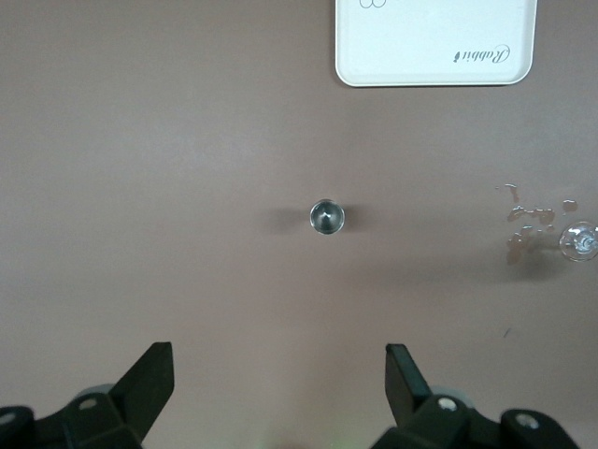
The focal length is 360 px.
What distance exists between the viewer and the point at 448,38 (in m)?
0.569

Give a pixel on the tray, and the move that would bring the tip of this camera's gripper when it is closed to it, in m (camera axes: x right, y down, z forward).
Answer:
(435, 42), offset (0.223, -0.357, 0.406)

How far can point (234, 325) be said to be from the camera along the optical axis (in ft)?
2.141

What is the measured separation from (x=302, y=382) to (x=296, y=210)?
0.315m

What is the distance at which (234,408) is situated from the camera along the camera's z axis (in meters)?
0.676

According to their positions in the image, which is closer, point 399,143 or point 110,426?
point 110,426

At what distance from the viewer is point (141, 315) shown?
2.150ft

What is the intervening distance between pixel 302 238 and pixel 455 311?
0.300 m

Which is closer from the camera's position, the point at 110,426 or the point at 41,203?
the point at 110,426

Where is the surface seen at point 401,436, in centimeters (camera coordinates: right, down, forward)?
(2.4, 5.0, 8.6)

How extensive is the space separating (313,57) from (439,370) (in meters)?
0.584

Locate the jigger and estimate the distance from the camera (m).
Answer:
(327,216), 0.601 m

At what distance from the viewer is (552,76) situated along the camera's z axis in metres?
0.572

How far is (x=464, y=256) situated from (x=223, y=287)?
1.387ft

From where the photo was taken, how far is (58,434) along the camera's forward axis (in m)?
0.101

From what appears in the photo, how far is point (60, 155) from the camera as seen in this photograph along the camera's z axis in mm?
617

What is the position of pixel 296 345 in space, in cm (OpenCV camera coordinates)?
(-1.0, 21.1, 65.4)

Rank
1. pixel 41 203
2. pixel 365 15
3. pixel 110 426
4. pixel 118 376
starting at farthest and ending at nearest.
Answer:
pixel 118 376 > pixel 41 203 > pixel 365 15 > pixel 110 426

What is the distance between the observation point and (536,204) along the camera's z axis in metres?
0.603
